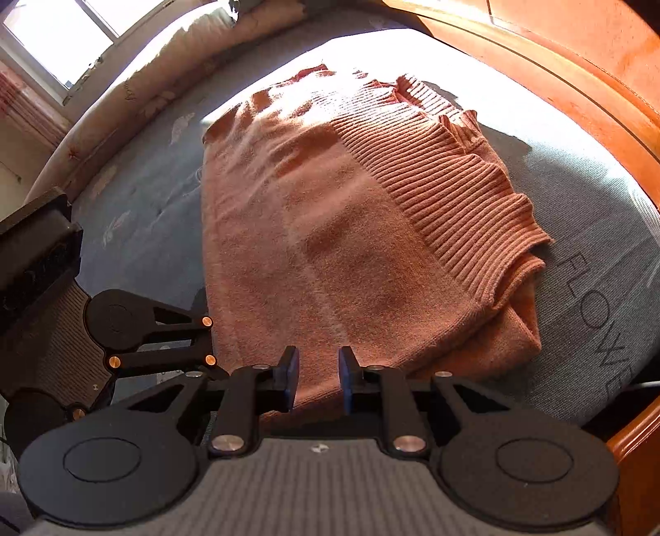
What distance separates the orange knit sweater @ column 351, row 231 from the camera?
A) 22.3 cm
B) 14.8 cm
A
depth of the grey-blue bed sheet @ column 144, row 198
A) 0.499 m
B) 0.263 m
A
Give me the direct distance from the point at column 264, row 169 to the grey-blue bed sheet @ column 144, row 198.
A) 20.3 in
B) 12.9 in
B
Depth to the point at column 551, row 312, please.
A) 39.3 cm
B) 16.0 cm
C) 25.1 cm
B
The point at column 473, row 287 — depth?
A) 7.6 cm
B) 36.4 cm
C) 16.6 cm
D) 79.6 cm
C
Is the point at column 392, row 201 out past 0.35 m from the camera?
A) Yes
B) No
B
